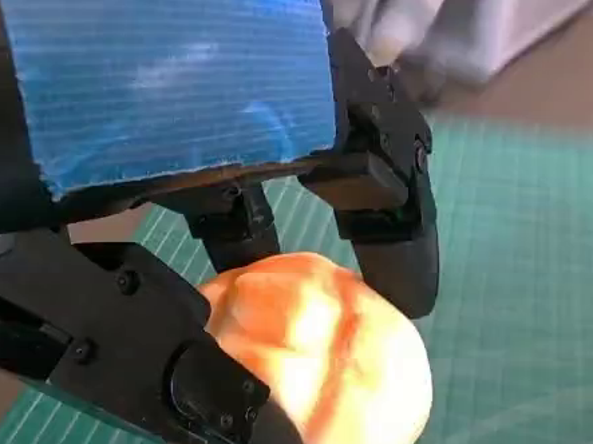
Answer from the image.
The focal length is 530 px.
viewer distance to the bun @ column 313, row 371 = 94mm.
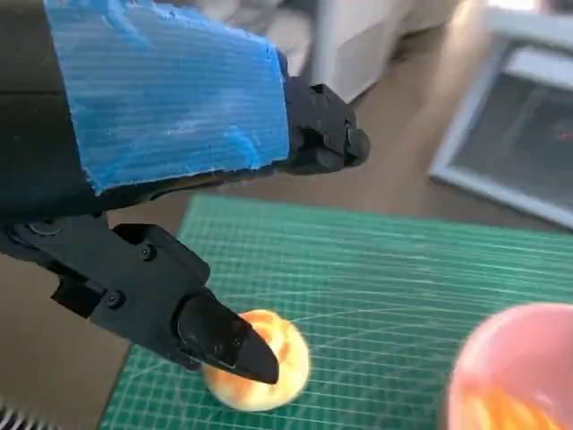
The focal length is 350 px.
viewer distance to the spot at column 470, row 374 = 192mm.
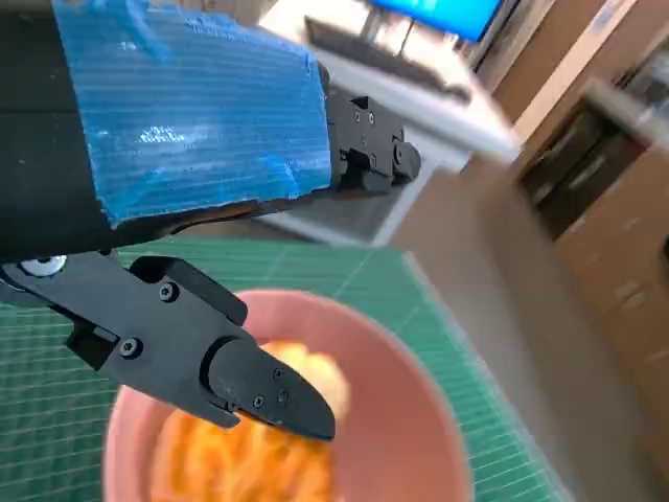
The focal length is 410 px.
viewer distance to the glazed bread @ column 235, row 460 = 198mm.
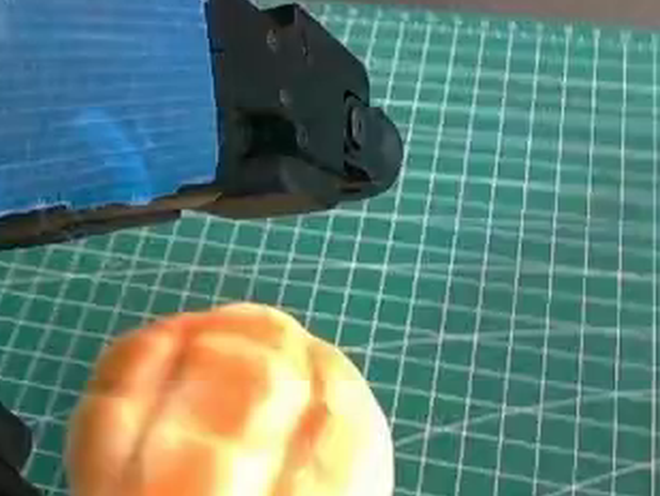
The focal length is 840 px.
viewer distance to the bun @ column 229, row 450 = 174mm.
